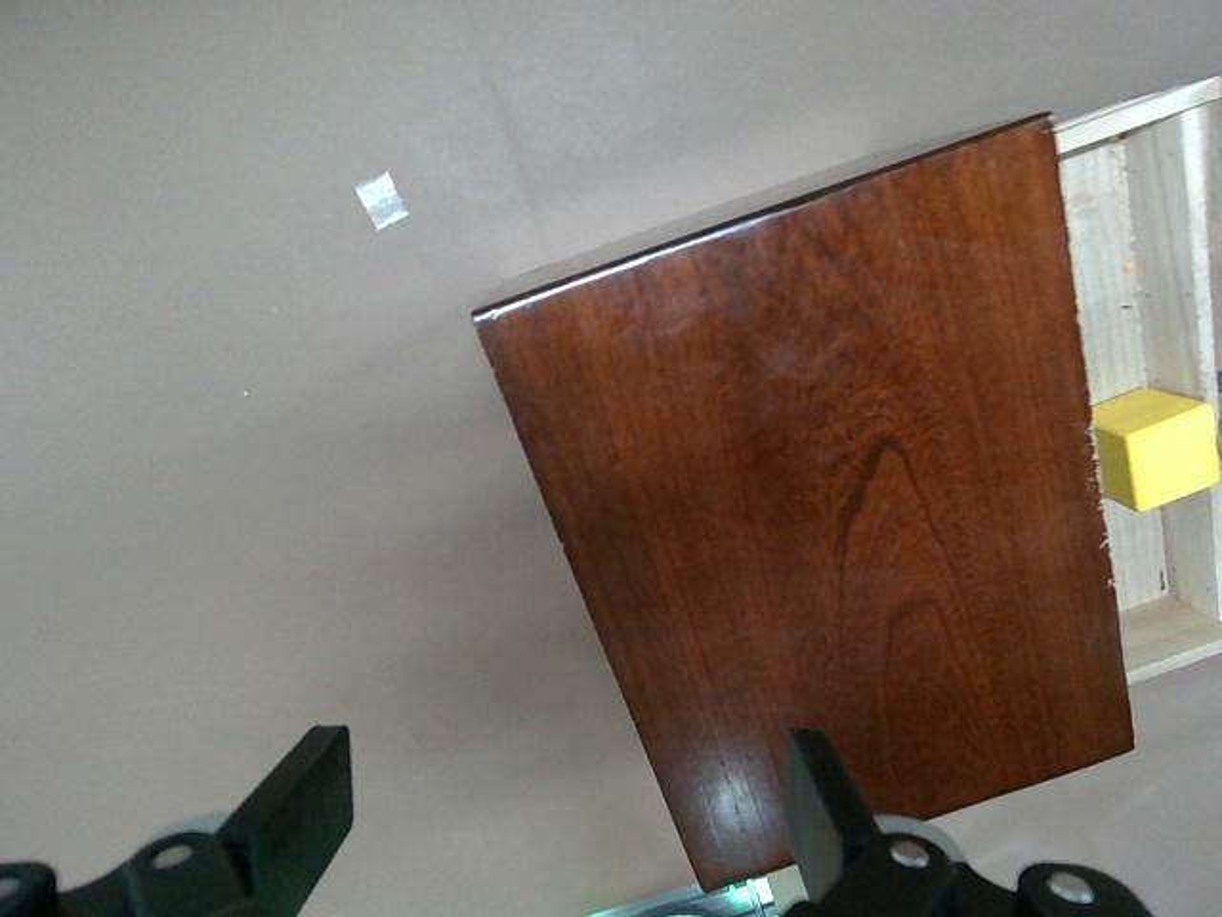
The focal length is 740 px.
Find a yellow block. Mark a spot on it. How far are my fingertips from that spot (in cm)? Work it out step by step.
Where the fingertips would meet: at (570, 746), depth ~ 16.4 cm
Yellow block: at (1156, 434), depth ~ 39.3 cm
Forward = object depth - fingertip depth = 39.3 - 16.4 = 22.9 cm
Right of the fingertips ~ 29.9 cm
Down from the fingertips ~ -7.9 cm
Straight-line distance = sqrt(forward**2 + right**2 + down**2) = sqrt(22.9**2 + 29.9**2 + (-7.9)**2) = 38.5 cm
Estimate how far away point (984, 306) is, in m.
0.324
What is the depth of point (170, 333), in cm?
50.1
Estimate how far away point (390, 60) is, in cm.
46.1
